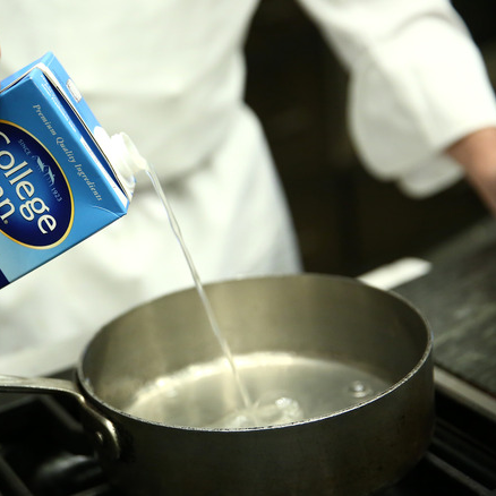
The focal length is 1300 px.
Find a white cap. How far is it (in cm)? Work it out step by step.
Position in the image: (121, 156)
Endpoints: (100, 126), (134, 190)
Size in pixels = √((134 - 100)² + (190 - 126)²) = 72 px
Actual size ≈ 4.1 cm
Distance = focal length · actual size / size in pixels = 1300 · 4.1 / 72 = 74.0 cm
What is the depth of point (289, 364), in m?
0.86
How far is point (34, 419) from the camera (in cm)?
84.1
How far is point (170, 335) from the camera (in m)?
0.86
